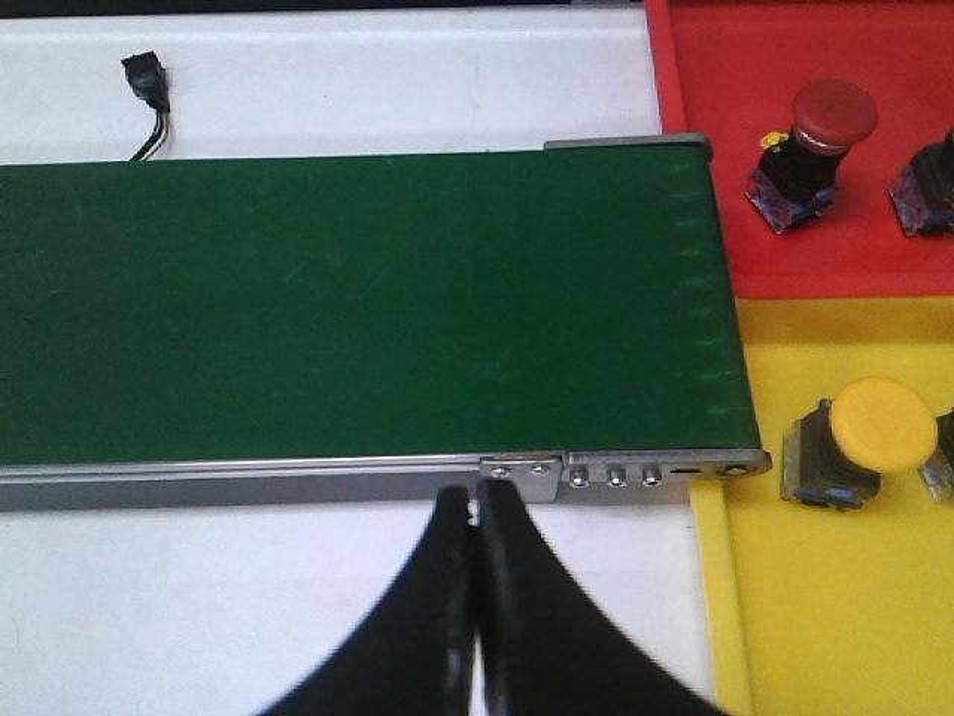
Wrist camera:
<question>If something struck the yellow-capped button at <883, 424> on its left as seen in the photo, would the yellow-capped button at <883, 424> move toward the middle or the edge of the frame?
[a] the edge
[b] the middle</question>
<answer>[a] the edge</answer>
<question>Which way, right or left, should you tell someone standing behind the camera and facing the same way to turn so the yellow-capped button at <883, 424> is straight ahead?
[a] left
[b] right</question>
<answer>[b] right</answer>
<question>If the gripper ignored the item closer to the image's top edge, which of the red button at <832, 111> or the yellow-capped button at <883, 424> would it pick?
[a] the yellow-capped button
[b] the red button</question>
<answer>[a] the yellow-capped button</answer>
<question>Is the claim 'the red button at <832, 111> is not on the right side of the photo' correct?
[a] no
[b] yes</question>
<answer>[a] no</answer>
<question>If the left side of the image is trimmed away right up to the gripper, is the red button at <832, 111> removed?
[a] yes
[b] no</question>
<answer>[b] no</answer>
